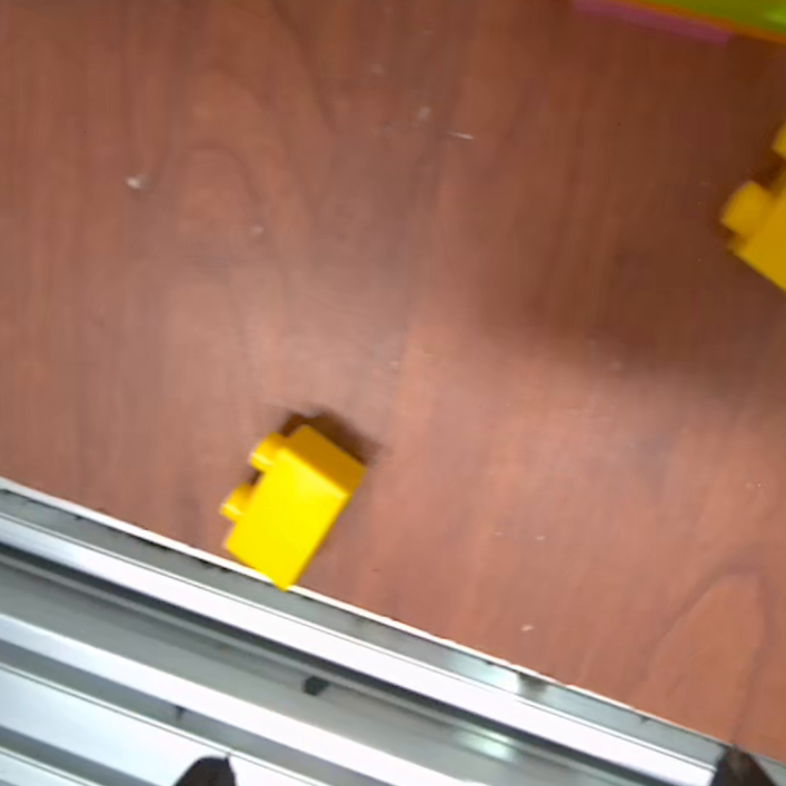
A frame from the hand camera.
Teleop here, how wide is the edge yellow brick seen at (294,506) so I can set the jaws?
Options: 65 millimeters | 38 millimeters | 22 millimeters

22 millimeters

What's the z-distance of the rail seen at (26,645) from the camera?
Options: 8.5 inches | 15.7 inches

8.5 inches

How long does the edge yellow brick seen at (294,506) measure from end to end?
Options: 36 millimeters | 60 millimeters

36 millimeters

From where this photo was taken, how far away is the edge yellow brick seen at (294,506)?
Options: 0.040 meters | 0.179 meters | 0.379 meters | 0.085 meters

0.179 meters

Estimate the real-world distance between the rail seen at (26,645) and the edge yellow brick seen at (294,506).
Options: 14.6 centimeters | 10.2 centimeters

10.2 centimeters

